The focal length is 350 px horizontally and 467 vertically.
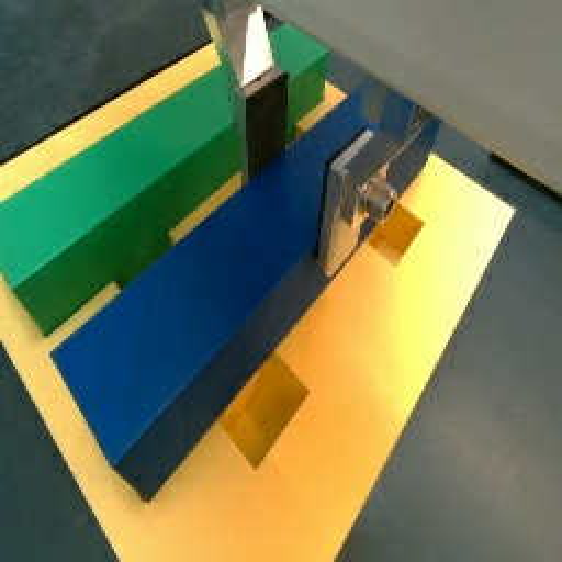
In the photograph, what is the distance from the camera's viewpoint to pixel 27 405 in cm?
18.8

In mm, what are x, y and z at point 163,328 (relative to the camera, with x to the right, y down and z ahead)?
(-36, 11, 111)

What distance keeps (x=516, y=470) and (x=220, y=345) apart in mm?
179

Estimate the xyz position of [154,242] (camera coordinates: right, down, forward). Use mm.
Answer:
(-61, -16, 175)

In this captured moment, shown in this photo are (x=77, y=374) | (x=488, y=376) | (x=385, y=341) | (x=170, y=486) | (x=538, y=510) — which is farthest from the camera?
(x=488, y=376)

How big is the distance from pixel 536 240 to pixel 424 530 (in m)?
0.20

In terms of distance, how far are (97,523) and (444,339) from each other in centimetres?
17.7

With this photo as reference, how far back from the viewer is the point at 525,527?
6.85 inches

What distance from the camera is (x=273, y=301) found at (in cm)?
12.5

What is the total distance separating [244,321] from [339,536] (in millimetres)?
65

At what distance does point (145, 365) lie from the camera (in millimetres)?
105

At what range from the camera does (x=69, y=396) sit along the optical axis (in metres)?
0.14

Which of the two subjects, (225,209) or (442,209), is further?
(442,209)

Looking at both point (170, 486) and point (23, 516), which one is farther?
point (23, 516)

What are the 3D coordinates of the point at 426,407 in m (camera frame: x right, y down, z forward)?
(0.089, 0.054, 0.200)

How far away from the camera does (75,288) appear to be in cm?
15.0

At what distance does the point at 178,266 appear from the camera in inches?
4.87

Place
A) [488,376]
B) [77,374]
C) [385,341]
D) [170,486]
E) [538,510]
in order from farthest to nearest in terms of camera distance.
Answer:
[488,376] > [538,510] > [385,341] > [170,486] > [77,374]

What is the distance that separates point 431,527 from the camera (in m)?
0.17

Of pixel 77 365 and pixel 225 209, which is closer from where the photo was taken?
pixel 77 365

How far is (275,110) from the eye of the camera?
139mm

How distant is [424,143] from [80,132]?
20.4cm

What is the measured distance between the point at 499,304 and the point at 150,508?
0.773 ft
